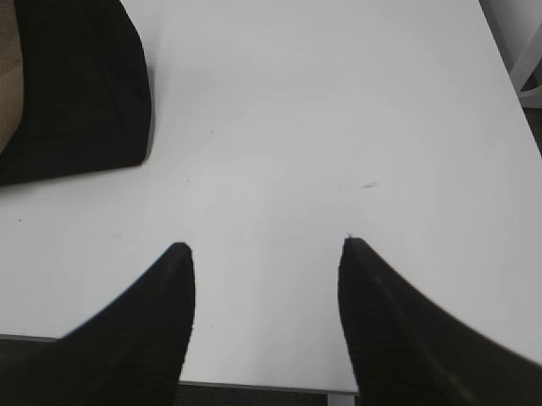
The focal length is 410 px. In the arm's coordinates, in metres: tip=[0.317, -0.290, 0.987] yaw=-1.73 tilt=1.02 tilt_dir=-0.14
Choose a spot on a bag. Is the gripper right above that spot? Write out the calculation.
Bag: pixel (76, 85)
Going straight down, the gripper lands at: (271, 390)
Gap right in the picture ~ -0.162 m
Gap up in the picture ~ 0.226 m
Picture right, in the arm's axes = (cos(yaw), sin(yaw)) = (cos(-1.73), sin(-1.73)) = (-0.159, -0.987)
Picture up, in the arm's axes = (-sin(yaw), cos(yaw)) = (0.987, -0.159)
Move = gap right * picture right + gap up * picture up = -0.162 * (-0.159, -0.987) + 0.226 * (0.987, -0.159) = (0.249, 0.124) m
Target = tip + move = (0.317, -0.290) + (0.249, 0.124) = (0.566, -0.166) m
Length of the move = sqrt(0.249**2 + 0.124**2) = 0.278 m
Lined up (within 0.02 m)? 0.278 >= 0.02, so no
